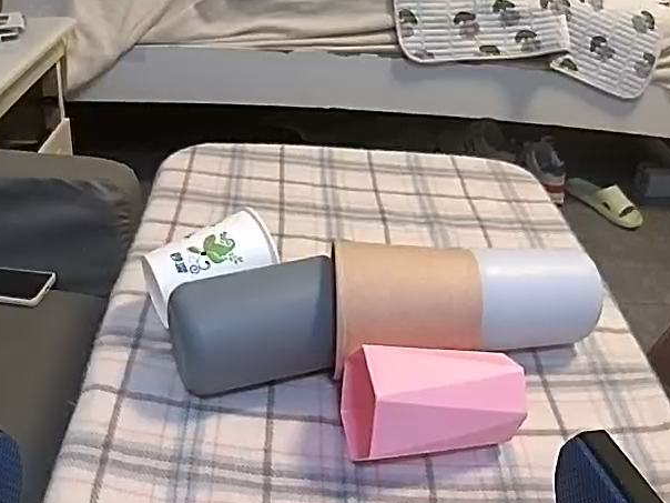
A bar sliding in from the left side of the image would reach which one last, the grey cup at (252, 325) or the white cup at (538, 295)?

the white cup

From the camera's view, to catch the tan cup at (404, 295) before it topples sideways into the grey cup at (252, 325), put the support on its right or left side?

left

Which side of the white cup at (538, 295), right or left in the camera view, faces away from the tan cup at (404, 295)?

right

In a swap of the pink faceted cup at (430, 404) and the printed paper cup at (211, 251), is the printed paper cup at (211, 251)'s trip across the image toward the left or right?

right

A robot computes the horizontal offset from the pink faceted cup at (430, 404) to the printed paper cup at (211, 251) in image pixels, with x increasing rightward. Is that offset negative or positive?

negative

